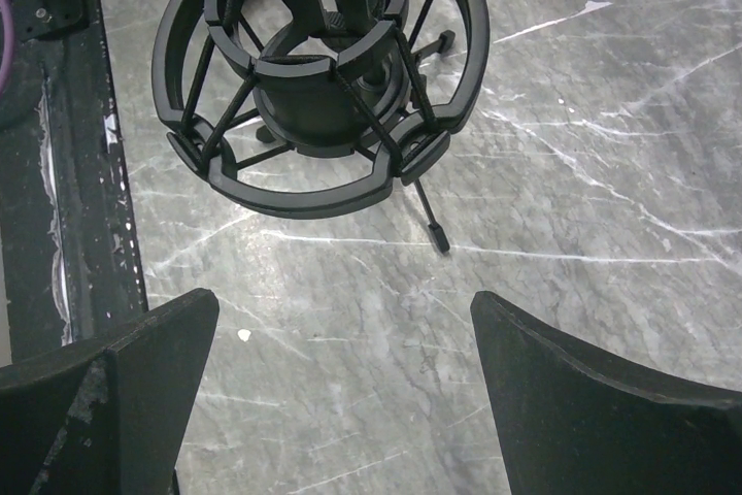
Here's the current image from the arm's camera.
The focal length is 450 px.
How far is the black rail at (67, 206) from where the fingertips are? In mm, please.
344 millimetres
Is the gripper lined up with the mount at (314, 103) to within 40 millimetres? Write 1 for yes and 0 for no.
0
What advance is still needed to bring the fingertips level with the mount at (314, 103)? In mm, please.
21 millimetres
